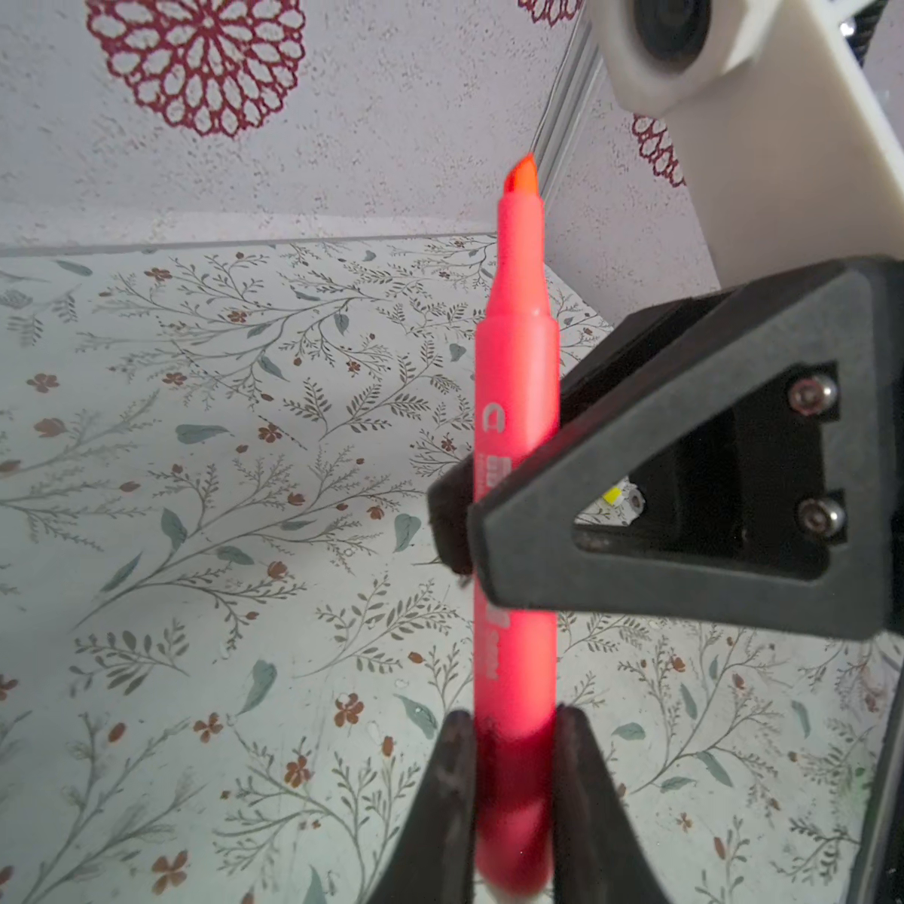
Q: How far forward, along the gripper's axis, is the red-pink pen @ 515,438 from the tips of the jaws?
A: 0.016 m
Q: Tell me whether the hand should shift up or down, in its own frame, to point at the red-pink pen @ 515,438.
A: up
